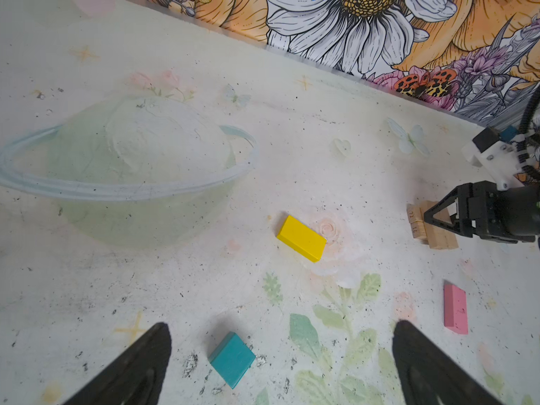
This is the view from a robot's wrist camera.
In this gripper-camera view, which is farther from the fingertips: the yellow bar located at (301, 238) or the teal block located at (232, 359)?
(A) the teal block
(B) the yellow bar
B
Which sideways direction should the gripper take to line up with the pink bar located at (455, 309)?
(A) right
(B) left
A
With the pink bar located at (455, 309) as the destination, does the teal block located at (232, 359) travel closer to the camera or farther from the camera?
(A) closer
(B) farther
B
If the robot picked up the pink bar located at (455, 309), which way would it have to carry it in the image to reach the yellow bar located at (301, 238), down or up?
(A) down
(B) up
B
